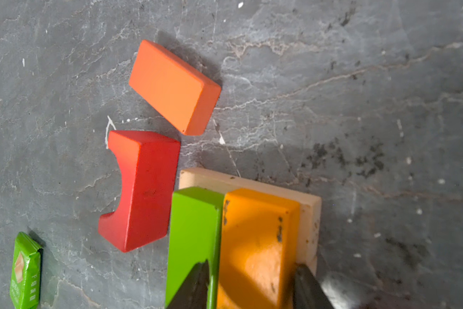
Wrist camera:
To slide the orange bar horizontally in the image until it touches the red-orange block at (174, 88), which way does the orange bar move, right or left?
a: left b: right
a
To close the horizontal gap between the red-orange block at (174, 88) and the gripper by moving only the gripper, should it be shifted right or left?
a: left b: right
a
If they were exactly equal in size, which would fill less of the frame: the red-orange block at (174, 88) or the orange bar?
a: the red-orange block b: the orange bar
a
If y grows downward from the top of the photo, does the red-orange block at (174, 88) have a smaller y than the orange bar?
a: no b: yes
b
